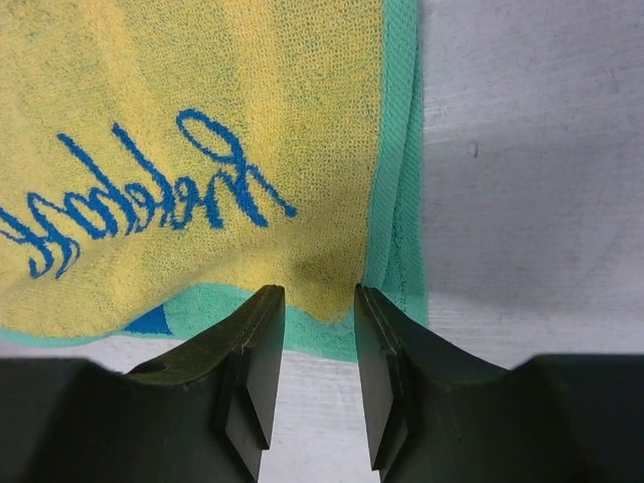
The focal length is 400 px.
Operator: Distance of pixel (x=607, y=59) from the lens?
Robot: 10 cm
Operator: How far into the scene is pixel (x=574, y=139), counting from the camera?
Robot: 11 cm
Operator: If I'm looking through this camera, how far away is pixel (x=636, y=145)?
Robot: 11 cm
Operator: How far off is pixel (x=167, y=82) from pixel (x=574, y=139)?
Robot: 13 cm
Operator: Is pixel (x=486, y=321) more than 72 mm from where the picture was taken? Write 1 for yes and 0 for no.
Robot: 1
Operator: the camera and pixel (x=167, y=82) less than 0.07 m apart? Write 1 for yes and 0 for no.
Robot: 0
